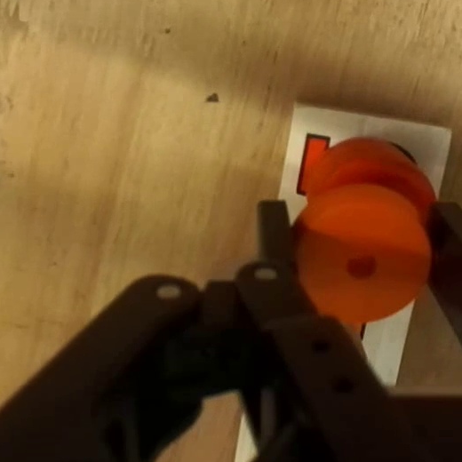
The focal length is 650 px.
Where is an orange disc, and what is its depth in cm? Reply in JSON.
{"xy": [360, 232], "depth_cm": 15.7}
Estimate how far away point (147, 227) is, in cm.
24.0
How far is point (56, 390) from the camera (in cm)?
9.3
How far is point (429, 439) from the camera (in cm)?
8.7
